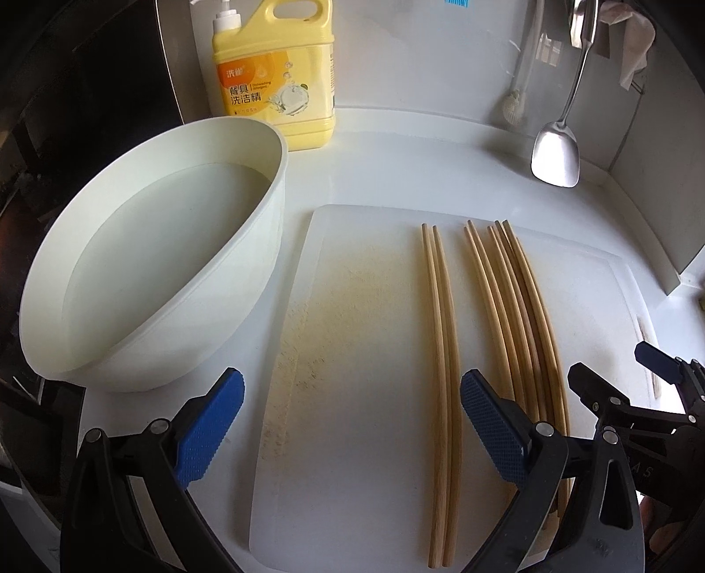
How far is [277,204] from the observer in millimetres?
151

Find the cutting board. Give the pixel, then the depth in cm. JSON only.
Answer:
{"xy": [352, 308], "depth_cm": 17.4}

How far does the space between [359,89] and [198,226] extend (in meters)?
0.288

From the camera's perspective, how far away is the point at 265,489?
113 mm

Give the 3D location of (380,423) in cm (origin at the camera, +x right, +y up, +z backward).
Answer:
(1.5, -7.0, -13.5)

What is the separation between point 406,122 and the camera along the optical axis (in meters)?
0.329

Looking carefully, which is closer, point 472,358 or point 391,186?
point 472,358

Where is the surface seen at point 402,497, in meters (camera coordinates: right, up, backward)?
(0.026, -0.107, -0.112)

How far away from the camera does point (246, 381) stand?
0.156m

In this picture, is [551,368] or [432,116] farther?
[432,116]

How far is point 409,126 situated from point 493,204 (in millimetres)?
181

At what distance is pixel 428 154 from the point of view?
310 mm

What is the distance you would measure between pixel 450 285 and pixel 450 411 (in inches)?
3.47

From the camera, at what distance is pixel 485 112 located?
305 mm

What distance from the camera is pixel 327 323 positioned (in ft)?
0.553

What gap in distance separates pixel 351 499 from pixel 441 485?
0.048 m

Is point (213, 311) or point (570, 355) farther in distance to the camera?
point (570, 355)

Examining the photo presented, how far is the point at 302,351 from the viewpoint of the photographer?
0.519 feet

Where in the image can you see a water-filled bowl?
(176, 246)
